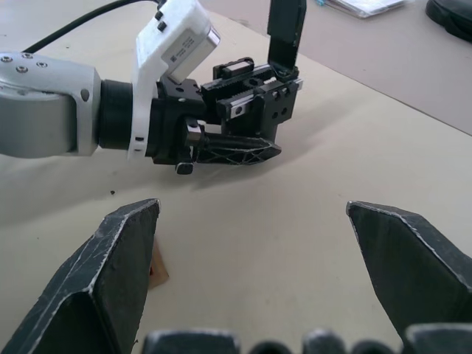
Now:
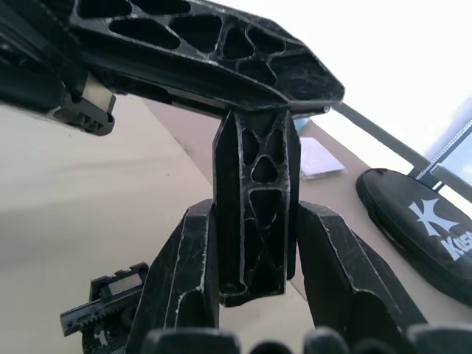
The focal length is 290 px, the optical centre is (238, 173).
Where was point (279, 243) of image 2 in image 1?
moved
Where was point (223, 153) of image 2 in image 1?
moved
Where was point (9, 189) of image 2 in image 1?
[120, 78]
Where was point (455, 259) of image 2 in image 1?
out of view
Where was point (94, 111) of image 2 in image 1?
on the gripper
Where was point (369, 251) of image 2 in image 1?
on the gripper
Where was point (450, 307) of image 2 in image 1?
out of view
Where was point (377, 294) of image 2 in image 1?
on the gripper
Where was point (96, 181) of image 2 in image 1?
hidden
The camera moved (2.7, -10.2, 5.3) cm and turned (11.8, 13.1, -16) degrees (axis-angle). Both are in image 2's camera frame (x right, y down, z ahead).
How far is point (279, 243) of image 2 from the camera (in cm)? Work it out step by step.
Match in image 1: it moved, so can't triangulate
Depth by eye ~ 9.0 cm
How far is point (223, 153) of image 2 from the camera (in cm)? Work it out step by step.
Match in image 1: it moved, so can't triangulate
Depth by eye ~ 8.4 cm
